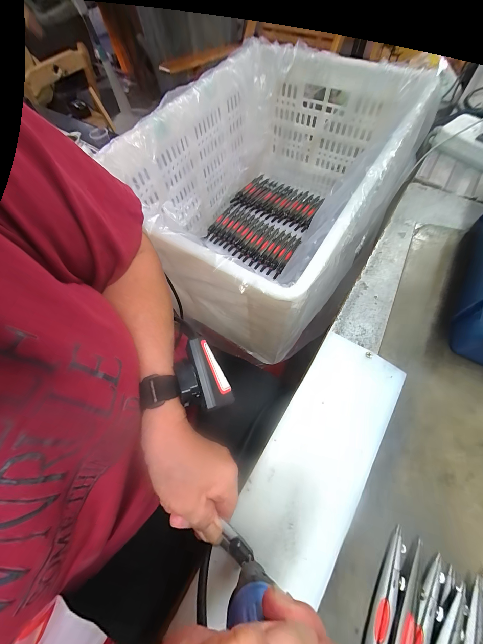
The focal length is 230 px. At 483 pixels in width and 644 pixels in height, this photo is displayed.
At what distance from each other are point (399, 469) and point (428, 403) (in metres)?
0.08

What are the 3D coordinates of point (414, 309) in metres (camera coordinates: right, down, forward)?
(0.222, -0.016, 0.293)

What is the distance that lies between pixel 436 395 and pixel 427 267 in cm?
17.4

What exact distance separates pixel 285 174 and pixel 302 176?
0.05 metres

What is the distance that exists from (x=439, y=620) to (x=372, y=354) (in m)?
0.21

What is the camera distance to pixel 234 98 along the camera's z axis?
0.46m

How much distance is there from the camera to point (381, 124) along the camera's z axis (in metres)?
0.44

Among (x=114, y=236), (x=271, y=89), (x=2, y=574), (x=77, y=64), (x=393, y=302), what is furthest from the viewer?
(x=77, y=64)

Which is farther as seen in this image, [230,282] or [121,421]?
[230,282]

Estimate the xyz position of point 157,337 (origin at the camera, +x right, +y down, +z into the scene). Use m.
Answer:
(-0.082, 0.015, 0.223)

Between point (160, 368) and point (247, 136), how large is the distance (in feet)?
1.82

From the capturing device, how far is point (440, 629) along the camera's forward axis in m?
0.17

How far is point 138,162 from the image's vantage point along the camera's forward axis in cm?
34.4

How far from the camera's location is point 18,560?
0.413ft

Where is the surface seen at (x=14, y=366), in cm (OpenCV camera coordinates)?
(-11.6, 2.2, 11.7)

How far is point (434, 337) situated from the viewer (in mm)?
279

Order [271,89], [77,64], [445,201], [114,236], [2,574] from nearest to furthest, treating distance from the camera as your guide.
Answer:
[2,574] → [114,236] → [445,201] → [271,89] → [77,64]

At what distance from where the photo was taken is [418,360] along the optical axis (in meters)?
0.27

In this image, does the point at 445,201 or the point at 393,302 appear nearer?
the point at 393,302

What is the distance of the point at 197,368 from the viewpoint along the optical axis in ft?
0.70

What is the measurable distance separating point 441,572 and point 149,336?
1.061 ft

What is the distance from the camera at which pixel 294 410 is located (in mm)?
247

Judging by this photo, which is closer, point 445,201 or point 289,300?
point 289,300
